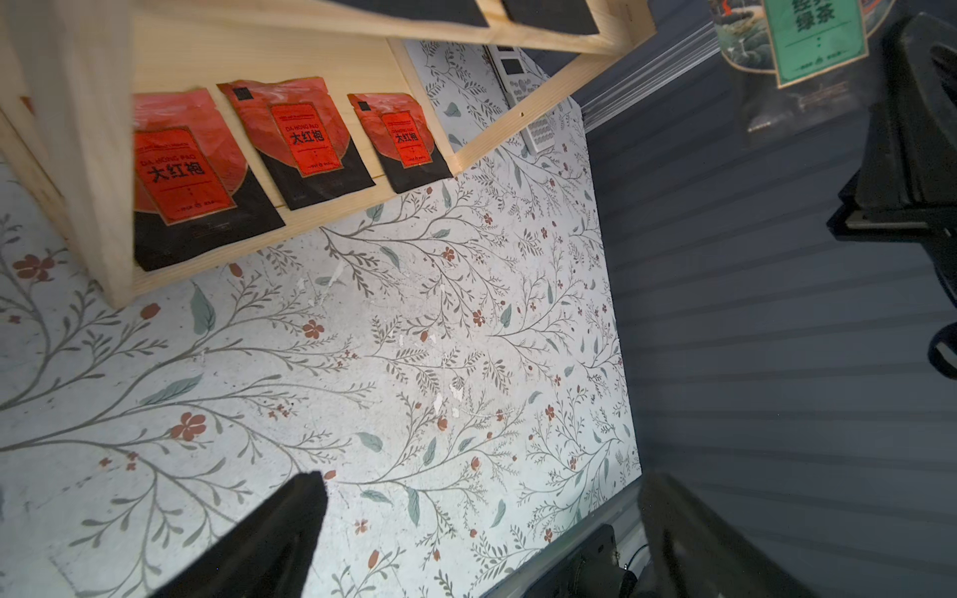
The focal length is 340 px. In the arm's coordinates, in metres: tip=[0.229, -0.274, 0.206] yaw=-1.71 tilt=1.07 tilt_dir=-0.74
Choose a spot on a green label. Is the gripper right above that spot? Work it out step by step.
Green label: pixel (819, 38)
Spot straight below the gripper: (272, 453)
Gap right in the picture ≈ 0.108 m
Gap up in the picture ≈ 0.169 m
Picture right, in the arm's axes = (cos(yaw), sin(yaw)) = (cos(-1.71), sin(-1.71)) = (-0.139, -0.990)
Picture up, in the arm's axes = (-sin(yaw), cos(yaw)) = (0.990, -0.139)
Move = gap right × picture right + gap up × picture up = 0.108 × (-0.139, -0.990) + 0.169 × (0.990, -0.139) = (0.152, -0.130) m
New position = tip + move = (0.229, -0.274) + (0.152, -0.130) = (0.381, -0.404) m
Distance to move = √(0.152² + (-0.130)²) = 0.200 m
Lined up (within 0.02 m)? 0.200 ≥ 0.02, so no
